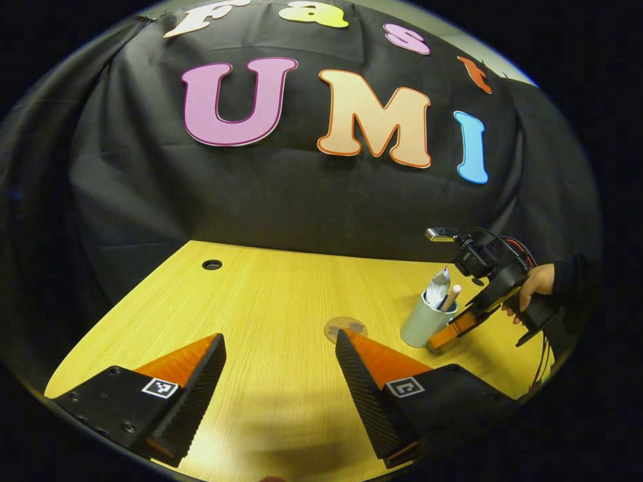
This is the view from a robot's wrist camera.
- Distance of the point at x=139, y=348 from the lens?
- 0.199 metres
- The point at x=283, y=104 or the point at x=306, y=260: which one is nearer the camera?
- The point at x=283, y=104
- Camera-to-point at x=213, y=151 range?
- 0.452 metres
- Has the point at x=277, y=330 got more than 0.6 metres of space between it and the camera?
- No
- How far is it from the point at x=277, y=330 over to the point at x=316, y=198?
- 0.392 metres
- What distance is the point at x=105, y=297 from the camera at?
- 0.474 metres
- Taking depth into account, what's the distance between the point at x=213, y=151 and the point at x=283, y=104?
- 0.225 metres
